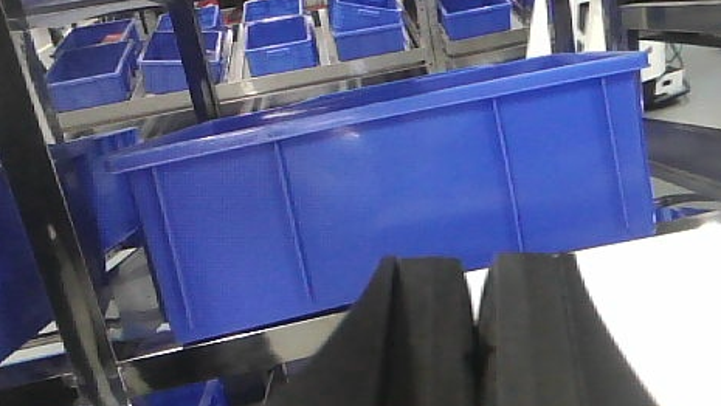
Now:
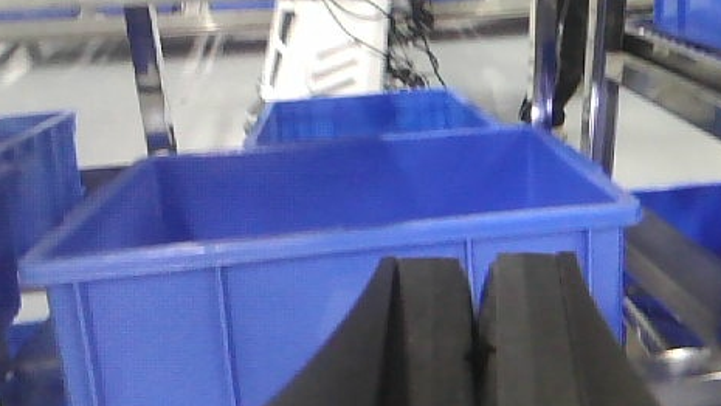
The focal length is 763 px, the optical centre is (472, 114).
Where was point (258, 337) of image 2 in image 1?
[317, 207]
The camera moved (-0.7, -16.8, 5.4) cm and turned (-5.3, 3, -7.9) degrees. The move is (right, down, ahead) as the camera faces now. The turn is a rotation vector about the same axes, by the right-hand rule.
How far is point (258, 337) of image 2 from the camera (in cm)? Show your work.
Match in image 1: (317, 207)
Lens distortion: small
Without the rotation = (317, 207) rotated by (5.3, -3, 7.9) degrees = (269, 112)
Disparity in y = 112 - 337 = -225 px
Pixels from centre = 112 - 114 = -2 px
Depth = (focal length * move down - pixels from centre * move ahead) / disparity = (763 * (-16.8) - (-2) * 5.4) / (-225) = (-12818.4 - (-10.8)) / (-225) = -12807.6 / (-225) = 56.9 cm
